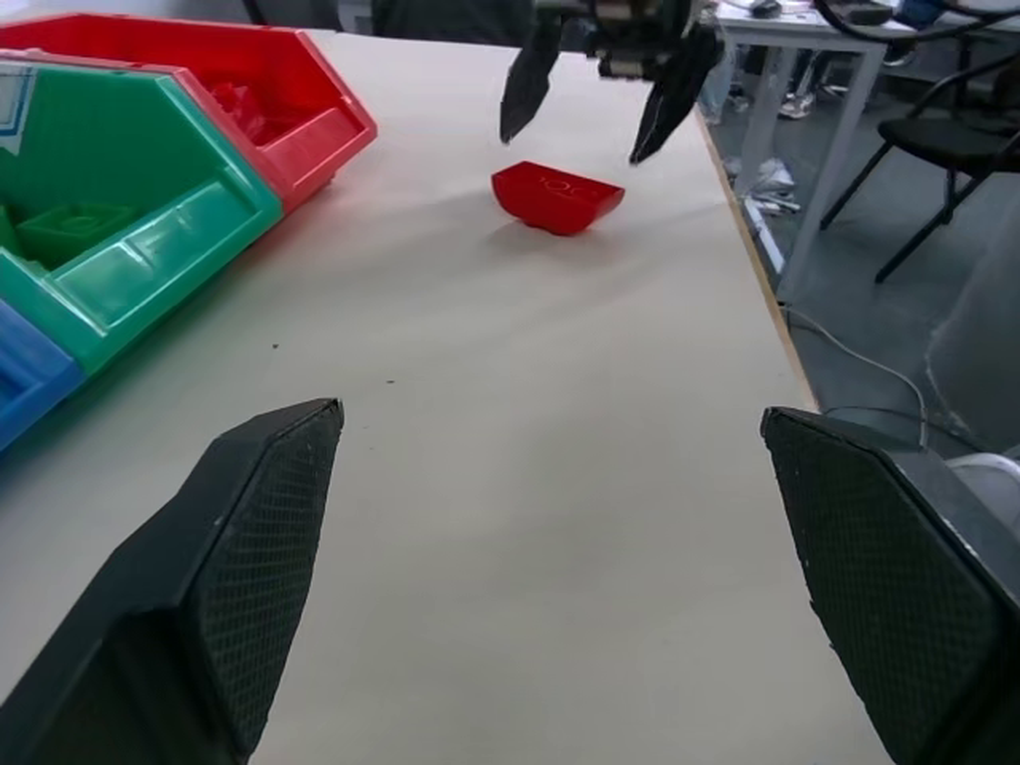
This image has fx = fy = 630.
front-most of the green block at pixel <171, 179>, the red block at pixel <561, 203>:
The green block.
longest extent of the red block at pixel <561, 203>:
6.2 cm.
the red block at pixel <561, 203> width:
3.2 cm.
